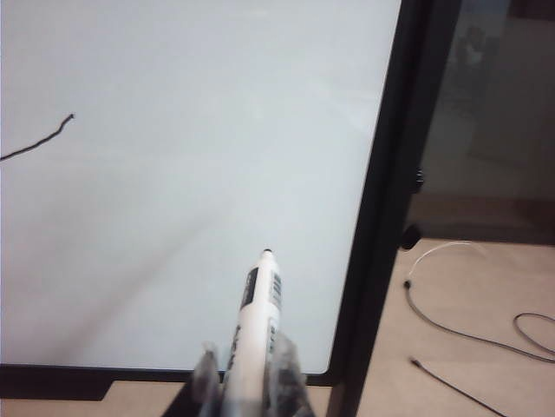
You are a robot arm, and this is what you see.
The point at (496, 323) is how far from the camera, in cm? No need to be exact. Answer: It's roughly 160 centimeters from the lens.
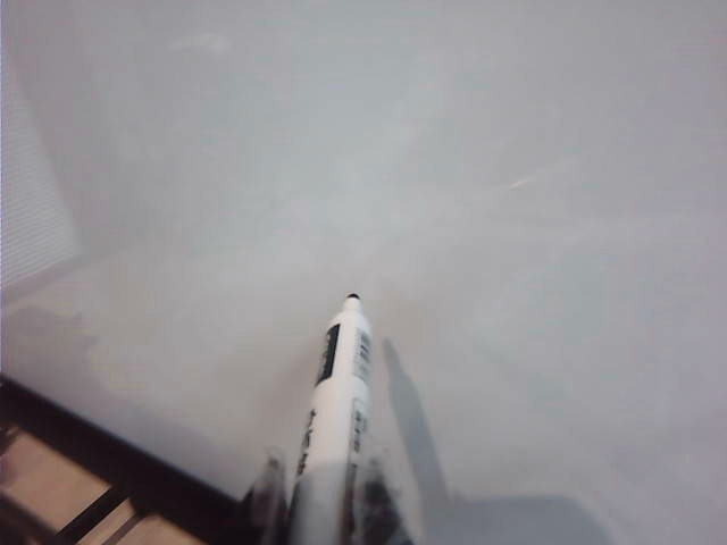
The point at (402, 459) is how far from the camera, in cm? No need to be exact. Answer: It's roughly 27 centimeters from the lens.
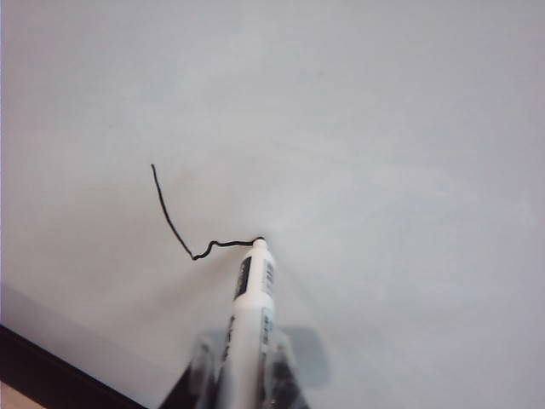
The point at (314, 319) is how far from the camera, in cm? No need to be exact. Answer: It's roughly 21 centimeters from the lens.
